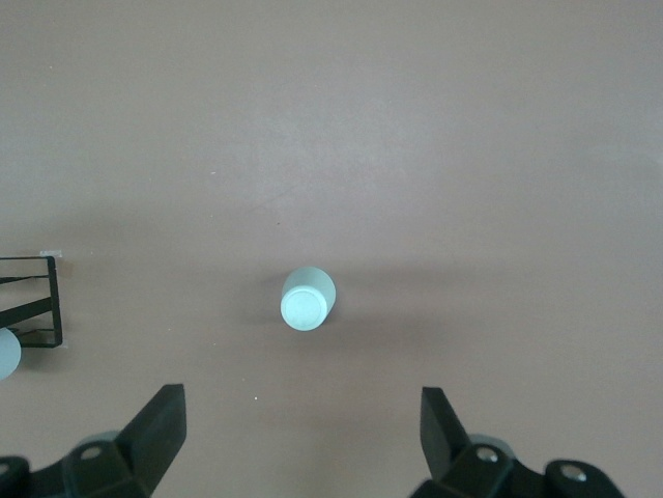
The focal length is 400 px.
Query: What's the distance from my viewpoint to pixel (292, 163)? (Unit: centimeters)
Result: about 54.1 centimeters
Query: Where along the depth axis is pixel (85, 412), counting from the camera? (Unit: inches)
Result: about 23.3 inches
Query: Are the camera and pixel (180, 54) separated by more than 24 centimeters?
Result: yes
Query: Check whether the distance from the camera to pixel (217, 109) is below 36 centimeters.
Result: no
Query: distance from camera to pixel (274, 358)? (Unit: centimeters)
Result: about 57.6 centimeters
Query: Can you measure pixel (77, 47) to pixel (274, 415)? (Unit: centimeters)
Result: about 57.4 centimeters
